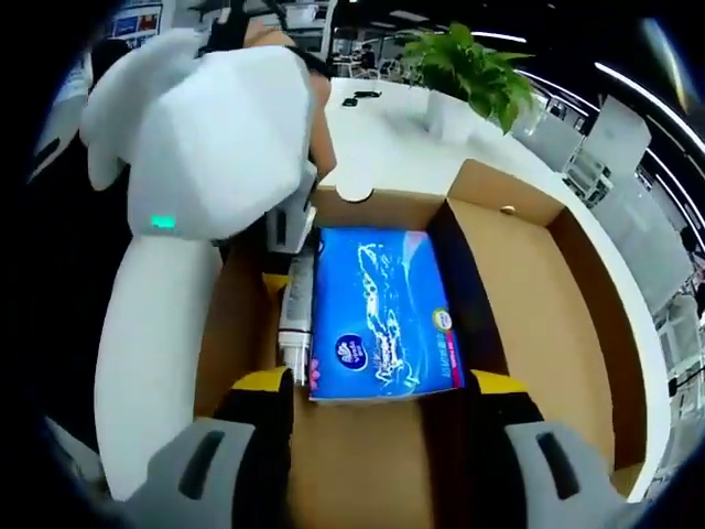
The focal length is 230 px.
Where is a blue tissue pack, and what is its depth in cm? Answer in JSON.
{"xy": [380, 314], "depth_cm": 14.5}
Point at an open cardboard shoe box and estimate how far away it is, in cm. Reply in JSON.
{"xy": [364, 204], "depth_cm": 17.9}
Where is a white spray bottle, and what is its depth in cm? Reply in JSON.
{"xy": [295, 303], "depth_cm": 17.1}
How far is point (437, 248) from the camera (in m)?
0.190
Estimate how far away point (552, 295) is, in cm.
14.4
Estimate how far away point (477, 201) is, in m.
0.183
